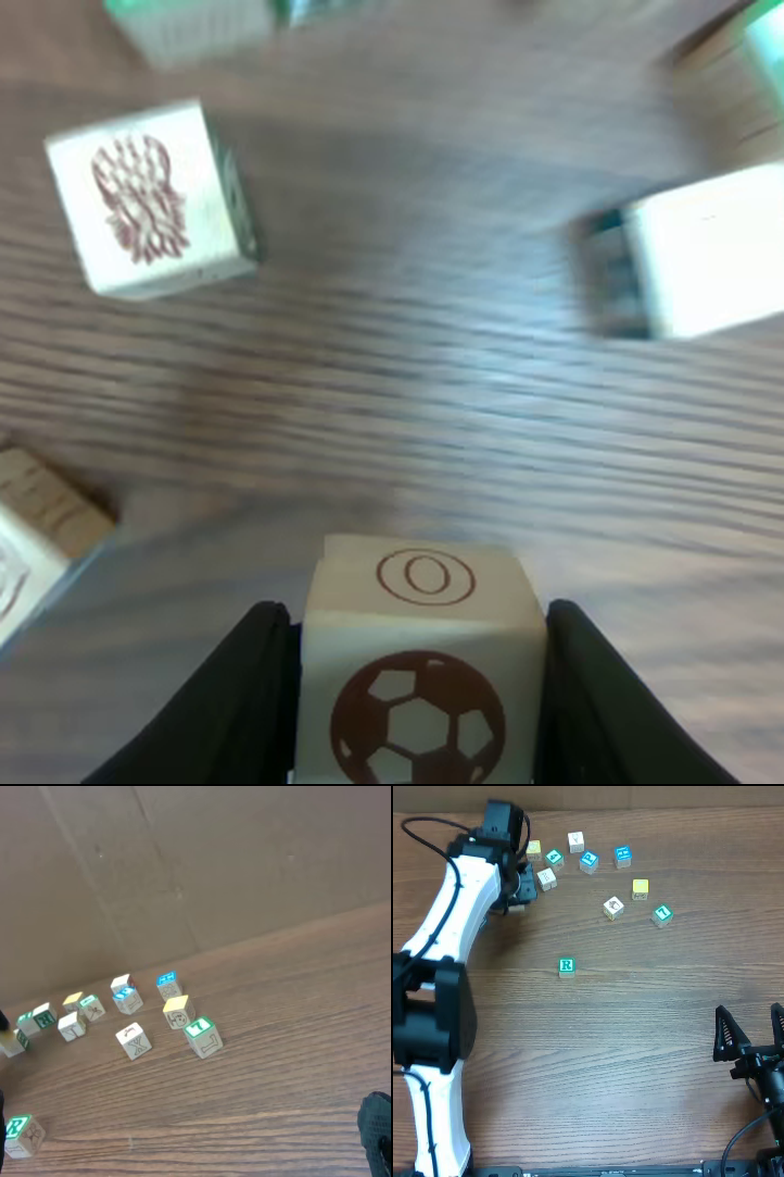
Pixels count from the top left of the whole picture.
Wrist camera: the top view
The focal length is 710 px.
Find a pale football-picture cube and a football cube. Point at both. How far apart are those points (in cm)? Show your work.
Pale football-picture cube: at (421, 640), depth ≈ 8.1 cm
Football cube: at (421, 702), depth ≈ 8.0 cm
Gap across the image ≈ 0.7 cm
Depth gap = 8.1 − 8.0 = 0.1 cm
Straight-line distance = √(gap across the image² + depth gap²) = √(0.7² + 0.1²) = 0.7 cm
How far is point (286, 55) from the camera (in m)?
0.16
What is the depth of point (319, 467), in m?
0.17
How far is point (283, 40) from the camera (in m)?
0.16
